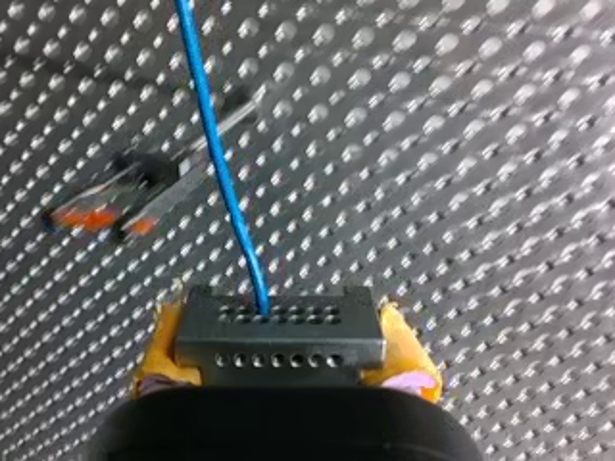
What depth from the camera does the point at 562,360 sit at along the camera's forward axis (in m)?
0.348

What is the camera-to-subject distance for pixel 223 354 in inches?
4.36

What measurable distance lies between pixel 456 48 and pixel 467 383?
0.664 feet

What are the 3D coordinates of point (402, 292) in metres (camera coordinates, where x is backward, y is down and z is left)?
(-0.352, 0.038, -0.057)

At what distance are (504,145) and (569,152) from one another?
0.100 feet

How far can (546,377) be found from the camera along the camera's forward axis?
1.160ft

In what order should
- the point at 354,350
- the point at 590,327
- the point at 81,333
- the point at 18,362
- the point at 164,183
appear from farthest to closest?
the point at 18,362
the point at 81,333
the point at 590,327
the point at 164,183
the point at 354,350

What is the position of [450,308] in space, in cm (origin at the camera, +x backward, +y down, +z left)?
(-34.8, 4.6, -8.4)

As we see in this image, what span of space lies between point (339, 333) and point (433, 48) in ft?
0.700

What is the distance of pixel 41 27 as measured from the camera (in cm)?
32.8

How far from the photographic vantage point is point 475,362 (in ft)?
1.181

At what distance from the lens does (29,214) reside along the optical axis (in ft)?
1.275

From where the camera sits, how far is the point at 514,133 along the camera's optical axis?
11.79 inches

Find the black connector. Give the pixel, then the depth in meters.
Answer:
(279, 333), 0.112 meters

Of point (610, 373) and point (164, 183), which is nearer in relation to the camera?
point (164, 183)

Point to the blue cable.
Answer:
[216,164]

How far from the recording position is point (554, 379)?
13.90 inches

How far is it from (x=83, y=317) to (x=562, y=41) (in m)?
0.350
